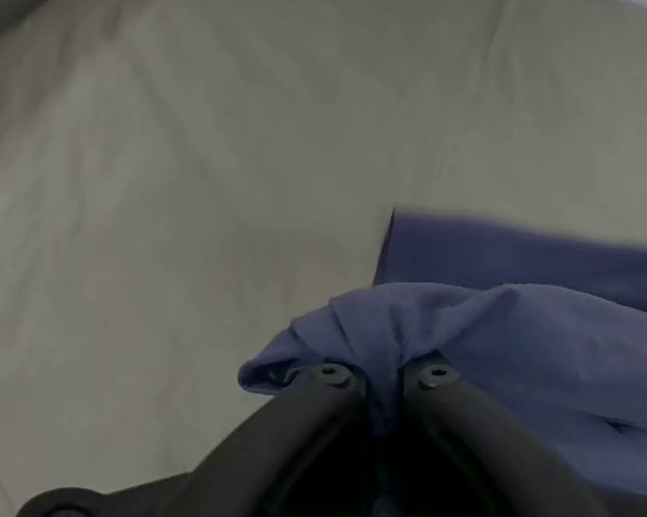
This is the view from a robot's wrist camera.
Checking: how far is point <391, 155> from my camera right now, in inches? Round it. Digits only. 14
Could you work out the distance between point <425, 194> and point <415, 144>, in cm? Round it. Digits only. 5
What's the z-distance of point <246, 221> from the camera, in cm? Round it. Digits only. 31
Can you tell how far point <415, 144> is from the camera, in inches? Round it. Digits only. 14
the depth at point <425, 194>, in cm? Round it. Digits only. 32
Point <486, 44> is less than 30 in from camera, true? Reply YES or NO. YES
